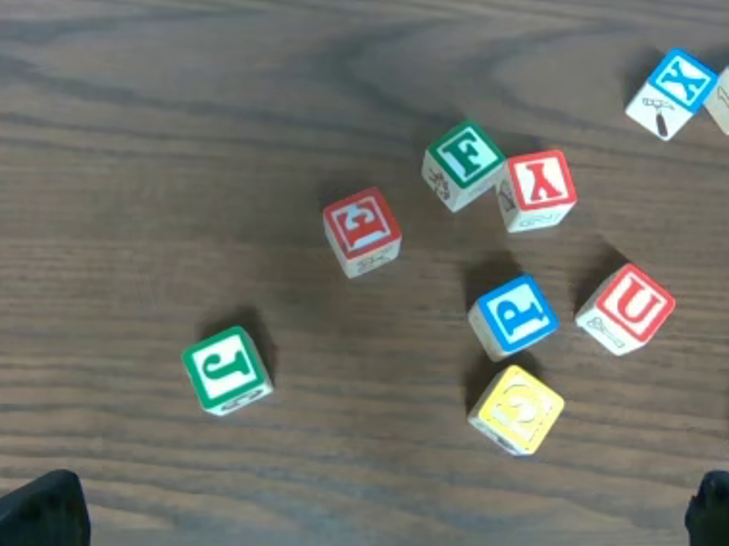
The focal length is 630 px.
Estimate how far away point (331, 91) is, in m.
0.36
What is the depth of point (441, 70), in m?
0.36
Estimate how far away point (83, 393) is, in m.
0.31
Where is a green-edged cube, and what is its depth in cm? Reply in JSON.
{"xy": [222, 362], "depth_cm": 28.4}
